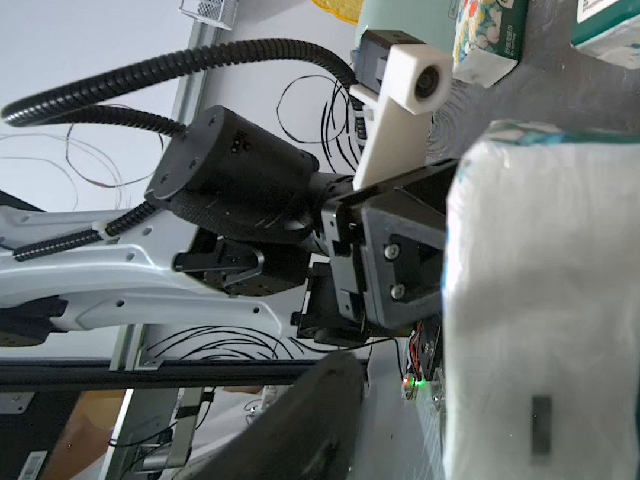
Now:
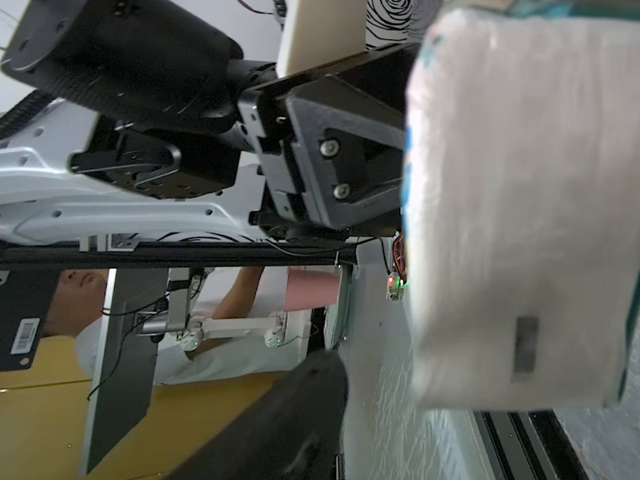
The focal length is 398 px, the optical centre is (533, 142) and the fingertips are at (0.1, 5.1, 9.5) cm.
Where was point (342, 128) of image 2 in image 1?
[404, 233]
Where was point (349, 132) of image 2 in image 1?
[409, 237]
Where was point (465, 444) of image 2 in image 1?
out of view
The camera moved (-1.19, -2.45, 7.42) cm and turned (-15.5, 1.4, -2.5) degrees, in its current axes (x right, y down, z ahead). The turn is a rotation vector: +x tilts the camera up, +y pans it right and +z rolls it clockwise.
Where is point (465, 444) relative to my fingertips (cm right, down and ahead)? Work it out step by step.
Match in image 1: out of view, so can't triangulate
Estimated depth ≈ 28.5 cm
Right of the camera ≈ -4.9 cm
Down from the camera ≈ 20.3 cm
From the fingertips = (right, down, depth) - fingertips = (-4.9, 20.3, 28.5) - (0.1, 5.1, 9.5) = (-5.0, 15.2, 19.0) cm
Between the fingers? no
